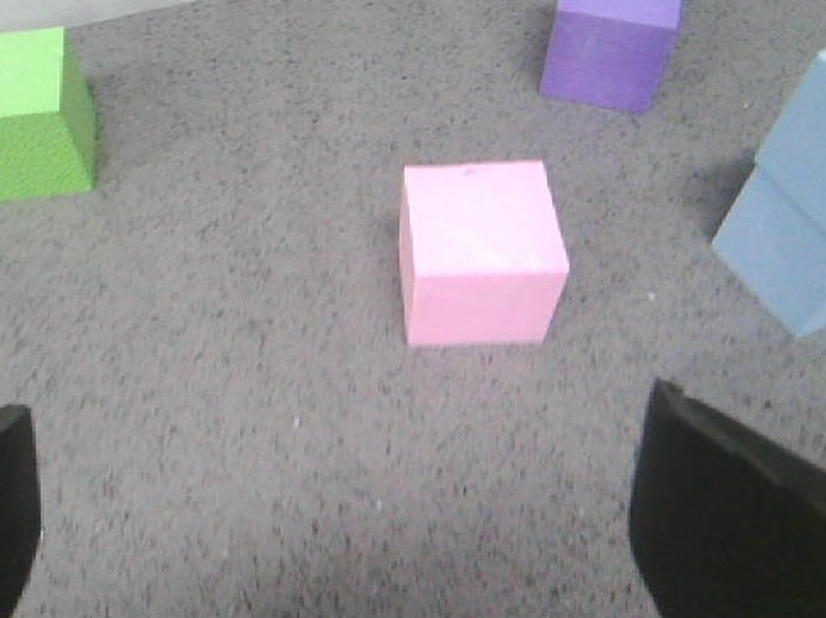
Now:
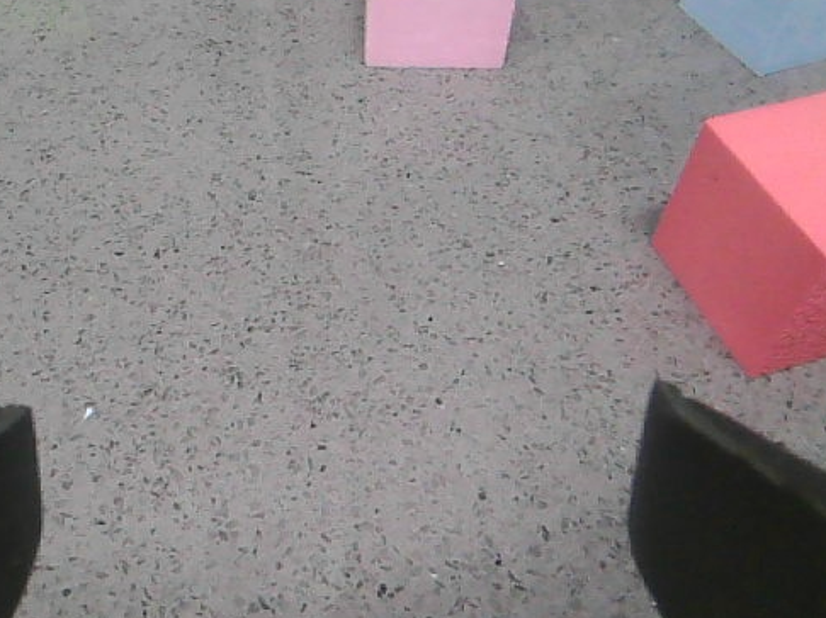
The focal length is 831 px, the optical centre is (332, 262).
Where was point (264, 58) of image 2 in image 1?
[307, 341]
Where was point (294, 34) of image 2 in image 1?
[333, 306]
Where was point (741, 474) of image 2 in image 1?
on the gripper
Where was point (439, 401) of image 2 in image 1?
out of view
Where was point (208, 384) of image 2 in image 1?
out of view
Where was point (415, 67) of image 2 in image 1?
[457, 345]
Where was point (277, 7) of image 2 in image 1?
[313, 270]
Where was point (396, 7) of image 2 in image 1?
[439, 311]
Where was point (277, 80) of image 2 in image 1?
[323, 372]
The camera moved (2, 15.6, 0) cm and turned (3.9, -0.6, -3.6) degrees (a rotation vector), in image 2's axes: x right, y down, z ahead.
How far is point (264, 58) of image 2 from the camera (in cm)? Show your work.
Same point in image 1: (307, 341)
Lens distortion: small
With the camera's turn undone = (307, 341) rotated by (-3.9, 0.6, 3.6) degrees = (309, 397)
Shift in y = 397 - 58 = 339 px
Pixels from centre = 397 - 262 = 135 px
Depth = (focal length × move down - pixels from centre × move ahead) / shift = (831 × 15.6 - 135 × 0) / 339 = (12963.6 - 0) / 339 = 12963.6 / 339 = 38.2 cm
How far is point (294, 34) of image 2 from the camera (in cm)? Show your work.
Same point in image 1: (333, 306)
Lens distortion: small
With the camera's turn undone = (333, 306) rotated by (-3.9, 0.6, 3.6) degrees = (337, 363)
Shift in y = 363 - 34 = 329 px
Pixels from centre = 363 - 262 = 101 px
Depth = (focal length × move down - pixels from centre × move ahead) / shift = (831 × 15.6 - 101 × 0) / 329 = (12963.6 - 0) / 329 = 12963.6 / 329 = 39.4 cm
